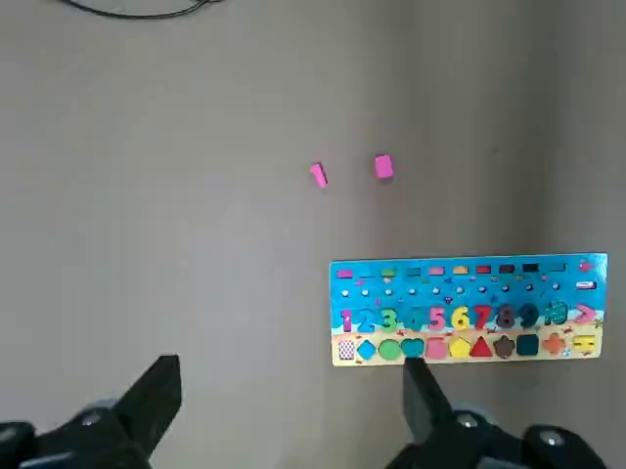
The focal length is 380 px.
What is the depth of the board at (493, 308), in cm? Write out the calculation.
True span ≈ 45.5 cm
Edges: (330, 314), (604, 305)
Apparent span = √((604 - 330)² + (314 - 305)²) = 274 px
Depth = focal length × true span / apparent span = 380 × 45.5 / 274 = 63.1 cm
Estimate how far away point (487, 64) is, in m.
0.576
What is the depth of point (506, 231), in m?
0.610
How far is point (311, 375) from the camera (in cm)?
64.7
